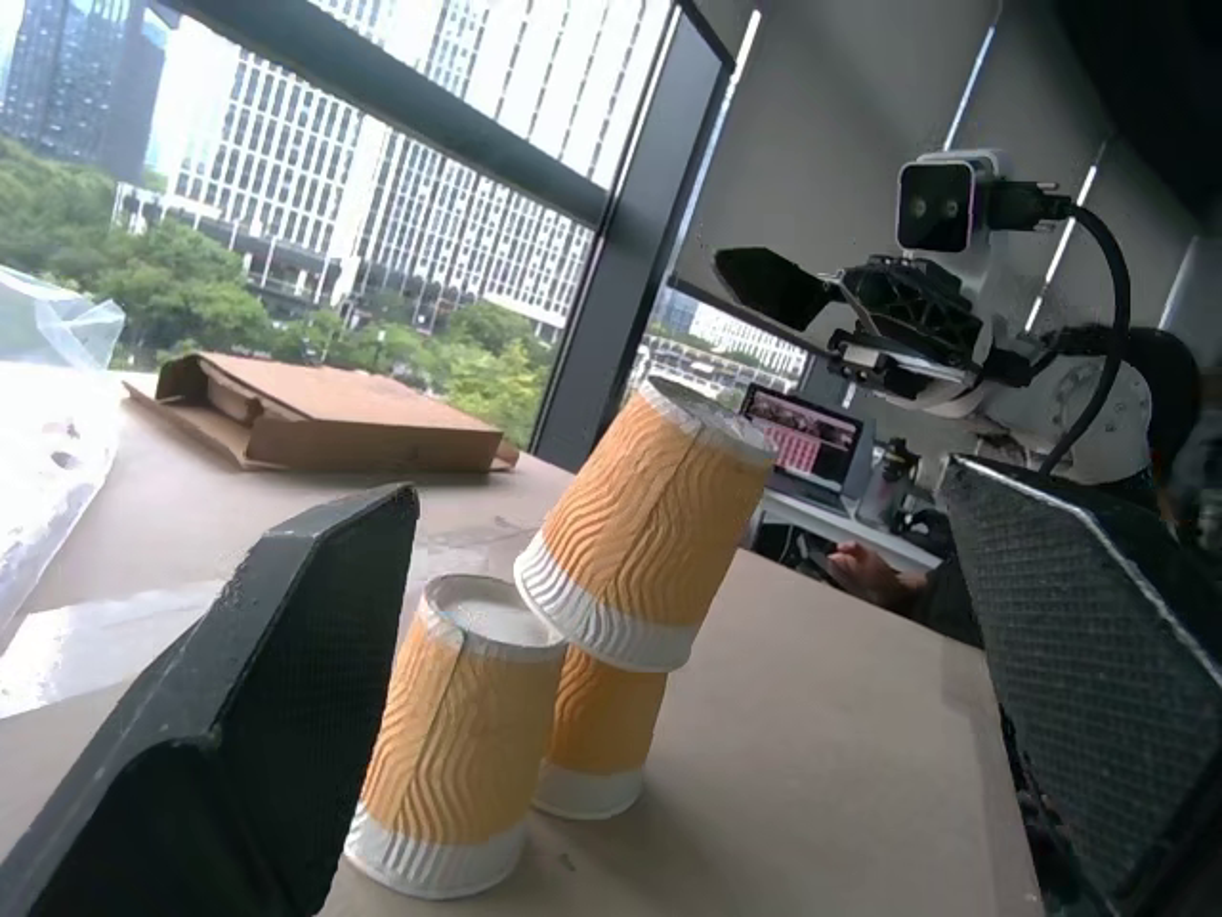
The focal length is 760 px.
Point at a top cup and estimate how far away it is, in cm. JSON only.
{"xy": [650, 528], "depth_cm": 26.8}
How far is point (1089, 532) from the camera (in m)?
0.071
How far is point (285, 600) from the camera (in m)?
0.066
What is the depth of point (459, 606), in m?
0.262
